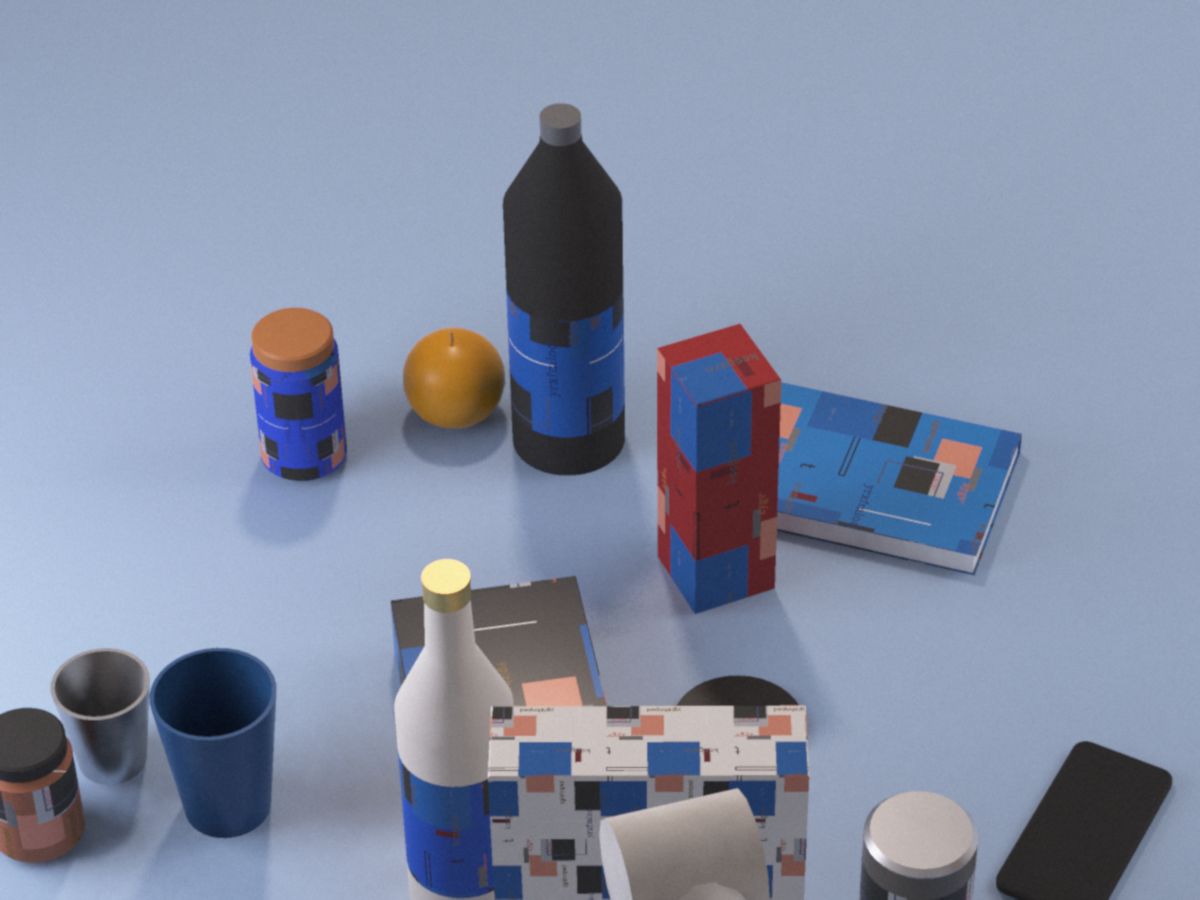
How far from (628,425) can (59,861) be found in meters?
0.591

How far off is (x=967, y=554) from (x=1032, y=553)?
59 millimetres

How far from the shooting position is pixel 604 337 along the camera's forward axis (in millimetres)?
2468

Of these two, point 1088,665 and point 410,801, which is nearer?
point 410,801

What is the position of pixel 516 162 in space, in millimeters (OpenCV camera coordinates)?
(-72, -247, 2842)

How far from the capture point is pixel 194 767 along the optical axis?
87.46 inches

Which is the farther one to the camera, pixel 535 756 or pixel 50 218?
pixel 50 218

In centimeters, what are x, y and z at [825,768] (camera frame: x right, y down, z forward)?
(15.8, 22.3, 232.1)

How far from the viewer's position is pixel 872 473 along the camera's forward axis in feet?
8.250

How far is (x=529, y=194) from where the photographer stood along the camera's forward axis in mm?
2392

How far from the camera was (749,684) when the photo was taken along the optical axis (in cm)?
237.6

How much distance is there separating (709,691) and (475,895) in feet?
0.898

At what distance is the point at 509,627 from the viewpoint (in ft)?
7.717

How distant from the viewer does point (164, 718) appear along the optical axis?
2.250 meters

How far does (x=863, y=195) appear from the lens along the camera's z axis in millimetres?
2801

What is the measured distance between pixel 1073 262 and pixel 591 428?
47.1 cm

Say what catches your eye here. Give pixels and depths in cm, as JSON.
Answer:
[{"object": "box", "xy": [717, 467], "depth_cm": 234.4}, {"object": "bottle", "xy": [448, 746], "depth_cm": 208.8}]

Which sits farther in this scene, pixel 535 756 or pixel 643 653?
pixel 643 653
